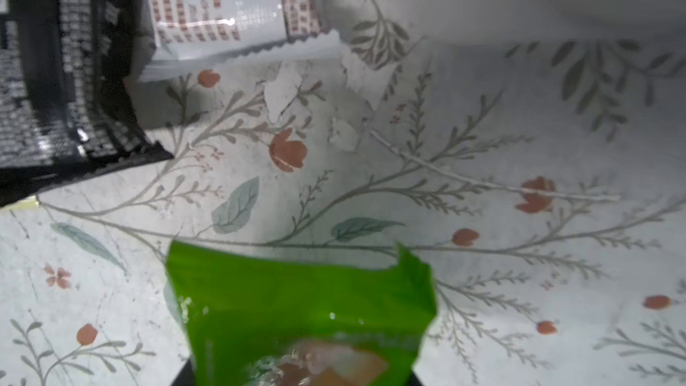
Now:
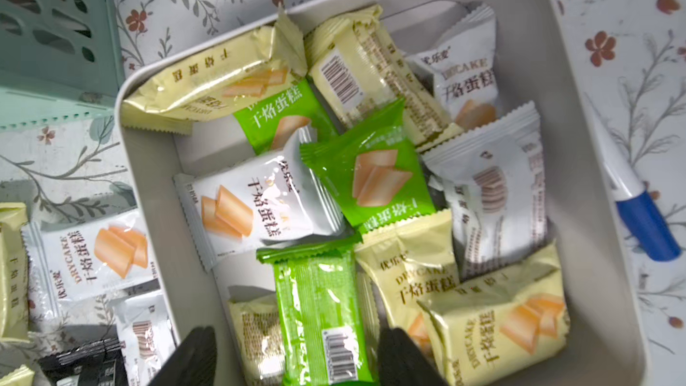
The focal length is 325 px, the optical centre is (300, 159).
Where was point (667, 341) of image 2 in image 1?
out of view
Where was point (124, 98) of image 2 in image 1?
out of view
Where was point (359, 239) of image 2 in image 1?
out of view
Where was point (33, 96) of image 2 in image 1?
out of view
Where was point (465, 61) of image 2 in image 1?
out of view
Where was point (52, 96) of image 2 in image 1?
out of view
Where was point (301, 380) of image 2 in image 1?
out of view
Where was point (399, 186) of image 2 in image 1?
out of view
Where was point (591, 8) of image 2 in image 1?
out of view
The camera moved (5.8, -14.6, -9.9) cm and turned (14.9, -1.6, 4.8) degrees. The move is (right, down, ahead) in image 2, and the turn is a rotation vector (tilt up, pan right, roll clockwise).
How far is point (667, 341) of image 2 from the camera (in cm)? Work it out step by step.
Same point in image 1: out of view, so can't triangulate
Estimated depth ≈ 18.3 cm
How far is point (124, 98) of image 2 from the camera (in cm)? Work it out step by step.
Same point in image 1: out of view, so can't triangulate
Estimated depth ≈ 13.9 cm
